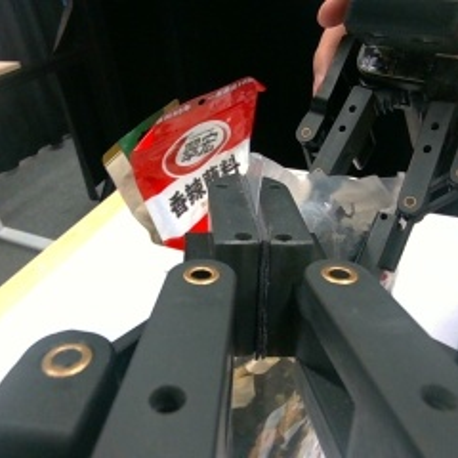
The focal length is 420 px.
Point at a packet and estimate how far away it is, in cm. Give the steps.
Pixel: (193, 147)
Opposite edges: (152, 218), (242, 78)
Span in pixels = √((242 − 152)² + (218 − 78)²) = 166 px
True span ≈ 17.2 cm
Distance from the camera = focal length × true span ÷ span in pixels = 420 × 17.2 ÷ 166 = 43.5 cm
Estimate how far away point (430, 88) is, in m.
0.173
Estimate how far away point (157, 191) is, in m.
0.436
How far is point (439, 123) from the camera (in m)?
0.168
